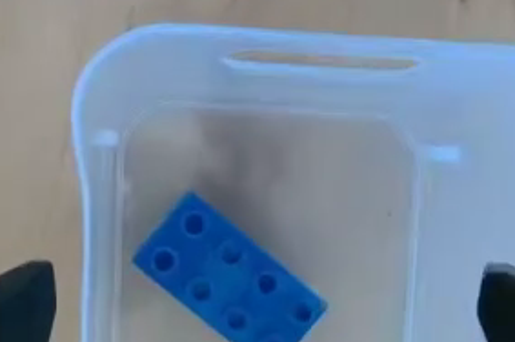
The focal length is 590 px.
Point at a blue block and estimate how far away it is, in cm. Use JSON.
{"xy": [230, 282], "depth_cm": 19.8}
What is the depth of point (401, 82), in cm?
24.1
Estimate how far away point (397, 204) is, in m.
0.243
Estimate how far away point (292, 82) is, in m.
0.234
